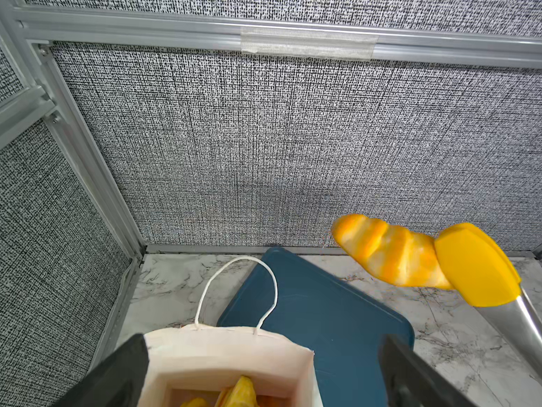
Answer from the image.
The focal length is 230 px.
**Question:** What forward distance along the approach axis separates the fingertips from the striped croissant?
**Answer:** 12.1 cm

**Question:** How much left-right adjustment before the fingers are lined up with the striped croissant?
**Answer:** 13.3 cm right

